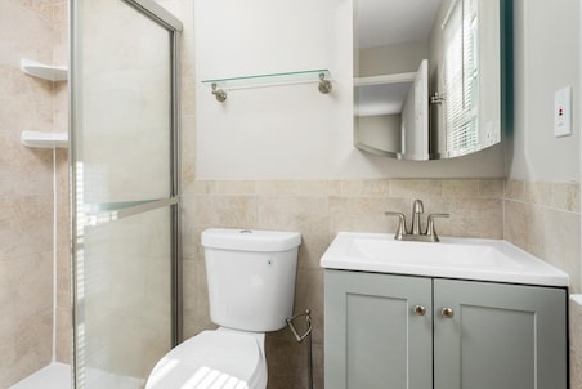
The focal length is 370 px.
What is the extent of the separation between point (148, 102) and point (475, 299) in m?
1.40

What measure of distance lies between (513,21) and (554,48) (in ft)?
1.18

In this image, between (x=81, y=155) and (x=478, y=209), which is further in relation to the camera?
(x=478, y=209)

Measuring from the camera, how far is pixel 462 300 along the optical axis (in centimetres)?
106

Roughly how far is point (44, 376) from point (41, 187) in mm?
1005

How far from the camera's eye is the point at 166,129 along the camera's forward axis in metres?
1.69

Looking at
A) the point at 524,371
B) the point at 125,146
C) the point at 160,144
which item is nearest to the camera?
the point at 524,371

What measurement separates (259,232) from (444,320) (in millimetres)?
817

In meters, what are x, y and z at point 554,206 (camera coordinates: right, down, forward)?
(0.72, 0.03, 1.07)

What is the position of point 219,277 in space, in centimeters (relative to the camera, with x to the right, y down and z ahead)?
(-30, 34, 151)

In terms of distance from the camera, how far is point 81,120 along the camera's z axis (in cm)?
115

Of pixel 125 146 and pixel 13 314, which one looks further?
pixel 13 314

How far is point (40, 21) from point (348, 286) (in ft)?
6.95

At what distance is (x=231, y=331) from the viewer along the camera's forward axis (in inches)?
59.0

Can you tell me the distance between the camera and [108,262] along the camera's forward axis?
1.32 meters

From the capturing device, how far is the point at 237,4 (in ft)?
5.47

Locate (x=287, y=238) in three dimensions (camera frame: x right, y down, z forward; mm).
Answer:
(-18, 176, 1490)

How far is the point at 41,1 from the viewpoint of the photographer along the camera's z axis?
1.89 metres

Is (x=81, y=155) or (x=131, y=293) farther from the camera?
(x=131, y=293)

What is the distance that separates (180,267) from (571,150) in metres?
1.57

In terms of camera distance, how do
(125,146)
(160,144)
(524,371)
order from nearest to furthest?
1. (524,371)
2. (125,146)
3. (160,144)

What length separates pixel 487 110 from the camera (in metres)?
1.35

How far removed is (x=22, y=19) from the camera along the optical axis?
1.78 m
